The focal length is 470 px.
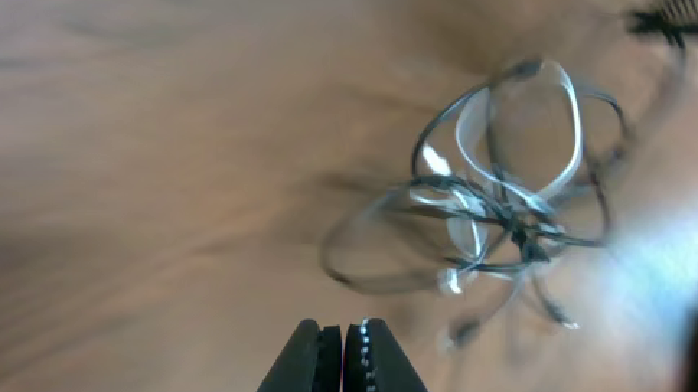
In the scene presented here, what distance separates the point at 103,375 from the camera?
0.285 m

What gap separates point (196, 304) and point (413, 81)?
1.157ft

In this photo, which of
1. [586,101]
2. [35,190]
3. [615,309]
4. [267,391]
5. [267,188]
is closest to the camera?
[267,391]

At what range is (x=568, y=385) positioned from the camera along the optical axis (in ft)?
1.337

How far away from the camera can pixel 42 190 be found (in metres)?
0.327

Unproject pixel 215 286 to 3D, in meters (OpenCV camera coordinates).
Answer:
(-0.096, 0.065, 0.339)

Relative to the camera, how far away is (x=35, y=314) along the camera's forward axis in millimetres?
288

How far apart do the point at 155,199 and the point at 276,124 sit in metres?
0.133

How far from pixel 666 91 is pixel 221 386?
0.834 meters

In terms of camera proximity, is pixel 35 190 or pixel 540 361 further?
pixel 540 361

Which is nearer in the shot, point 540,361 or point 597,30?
point 540,361

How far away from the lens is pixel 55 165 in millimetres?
340

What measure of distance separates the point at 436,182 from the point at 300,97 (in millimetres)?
160

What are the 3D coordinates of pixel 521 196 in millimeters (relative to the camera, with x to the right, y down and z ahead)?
(186, 0, 507)

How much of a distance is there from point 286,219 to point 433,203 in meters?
0.151

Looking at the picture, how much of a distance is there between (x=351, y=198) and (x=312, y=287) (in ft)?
0.312

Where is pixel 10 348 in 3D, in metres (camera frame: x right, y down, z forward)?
(-0.200, 0.090, 0.275)

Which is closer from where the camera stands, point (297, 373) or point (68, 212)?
point (297, 373)

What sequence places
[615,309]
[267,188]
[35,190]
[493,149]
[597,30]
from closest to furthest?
[35,190]
[267,188]
[615,309]
[493,149]
[597,30]

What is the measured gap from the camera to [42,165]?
0.337 m

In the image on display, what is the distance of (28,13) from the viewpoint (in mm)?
399

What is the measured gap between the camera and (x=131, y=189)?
352 mm

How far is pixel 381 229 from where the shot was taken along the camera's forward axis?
1.373ft
